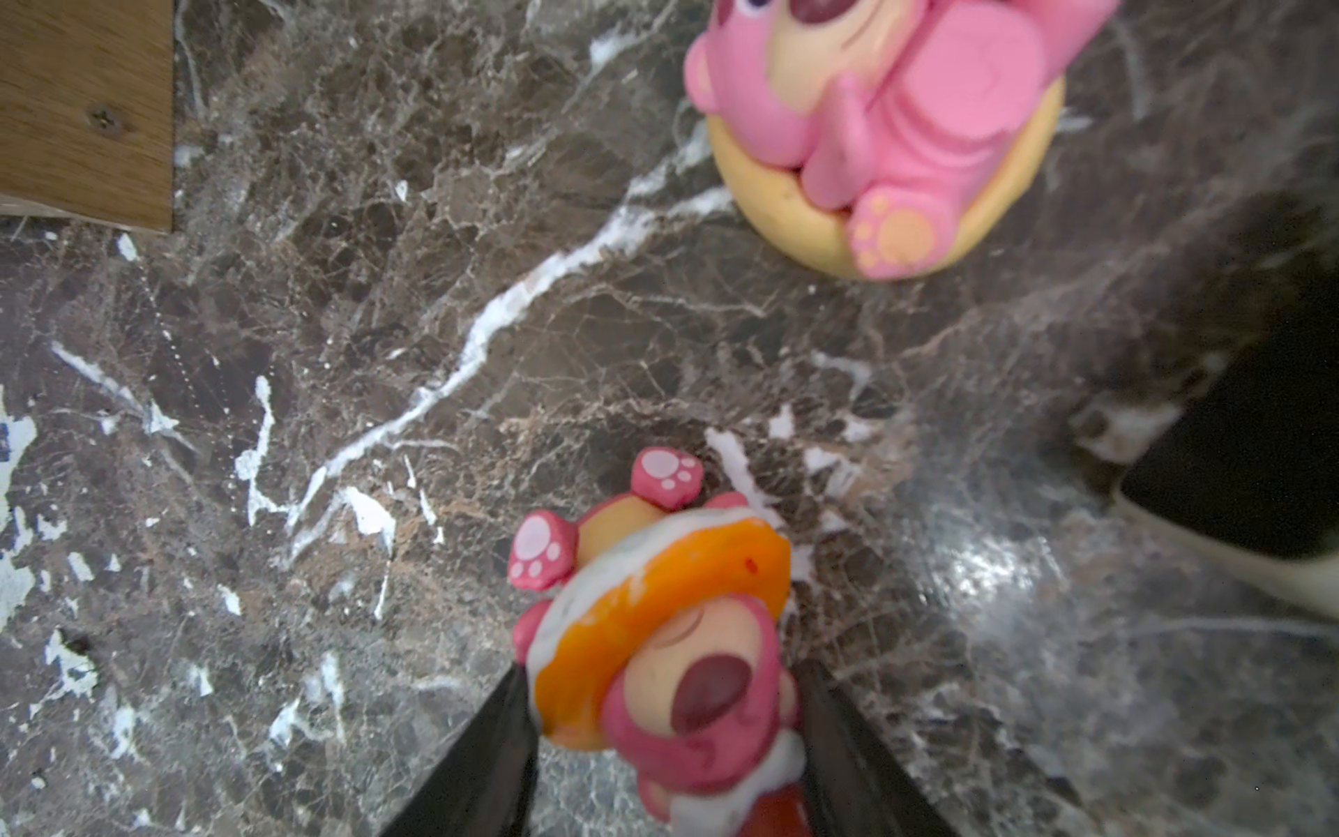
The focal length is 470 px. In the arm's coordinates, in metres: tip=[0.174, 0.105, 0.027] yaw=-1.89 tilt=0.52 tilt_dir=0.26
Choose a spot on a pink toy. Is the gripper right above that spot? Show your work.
Pink toy: pixel (886, 97)
Going straight down, the gripper lands at: (667, 687)
Error right in the image ≈ 0.036 m
Error up in the image ≈ 0.095 m
Image right, in the arm's axes = (cos(yaw), sin(yaw)) = (cos(-1.89), sin(-1.89)) = (-0.314, -0.949)
Image up, in the arm's axes = (-sin(yaw), cos(yaw)) = (0.949, -0.314)
Move = error right · image right + error up · image up = 0.036 · (-0.314, -0.949) + 0.095 · (0.949, -0.314) = (0.079, -0.064) m
Target = tip + move = (0.174, 0.105) + (0.079, -0.064) = (0.253, 0.041) m
Length of the move = √(0.079² + (-0.064)²) = 0.102 m
Lined up (within 0.02 m)? 0.102 ≥ 0.02, so no
